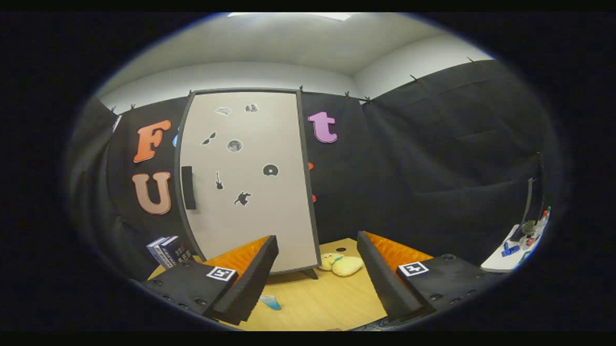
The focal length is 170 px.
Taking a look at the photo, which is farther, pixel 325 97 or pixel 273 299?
pixel 325 97

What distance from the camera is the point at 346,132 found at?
122.8 cm

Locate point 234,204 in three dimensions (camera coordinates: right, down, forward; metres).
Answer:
(-0.208, 0.100, 0.444)

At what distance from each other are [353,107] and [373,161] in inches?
21.48

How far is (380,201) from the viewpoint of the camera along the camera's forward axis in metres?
1.203

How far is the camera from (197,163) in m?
0.411

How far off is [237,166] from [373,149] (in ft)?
3.713

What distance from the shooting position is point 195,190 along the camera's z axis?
0.402 m

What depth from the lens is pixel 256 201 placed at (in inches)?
18.43

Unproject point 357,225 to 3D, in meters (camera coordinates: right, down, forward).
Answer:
(0.348, 0.427, 1.129)

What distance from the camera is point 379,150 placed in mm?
1252

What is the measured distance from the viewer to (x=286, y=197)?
19.74 inches

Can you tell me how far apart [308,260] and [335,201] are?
0.620 meters

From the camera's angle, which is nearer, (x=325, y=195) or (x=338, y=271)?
(x=338, y=271)

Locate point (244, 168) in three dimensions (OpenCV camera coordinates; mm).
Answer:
(-180, -17, 464)

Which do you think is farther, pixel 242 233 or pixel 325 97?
pixel 325 97

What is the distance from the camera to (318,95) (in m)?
1.219

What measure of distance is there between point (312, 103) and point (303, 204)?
0.965m

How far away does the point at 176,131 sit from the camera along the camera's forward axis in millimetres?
746

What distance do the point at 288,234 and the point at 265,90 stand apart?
0.560 metres

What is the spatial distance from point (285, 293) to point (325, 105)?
4.399ft
